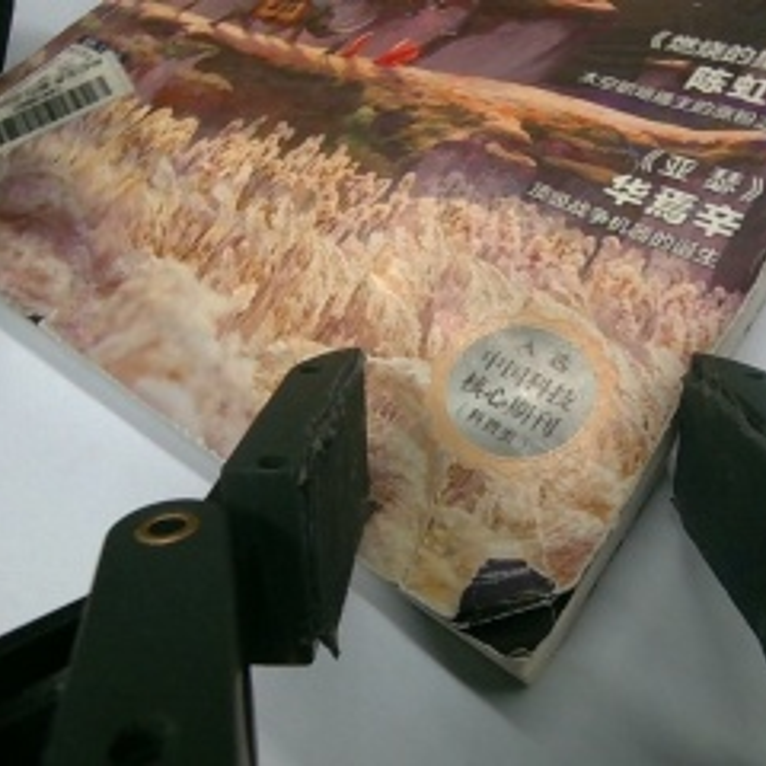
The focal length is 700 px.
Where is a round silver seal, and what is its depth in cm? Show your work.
Position in the image: (521, 375)
Edge pixels: (448, 390), (595, 390)
Size in pixels = 595 - 448 = 147 px
Physical size: about 2.1 cm
Depth = focal length * physical size / size in pixels = 700 * 2.1 / 147 = 10.0 cm
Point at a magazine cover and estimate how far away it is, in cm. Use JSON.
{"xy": [480, 186], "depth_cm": 12.3}
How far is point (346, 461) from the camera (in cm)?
8.3
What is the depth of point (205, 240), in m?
0.126
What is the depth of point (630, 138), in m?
0.123
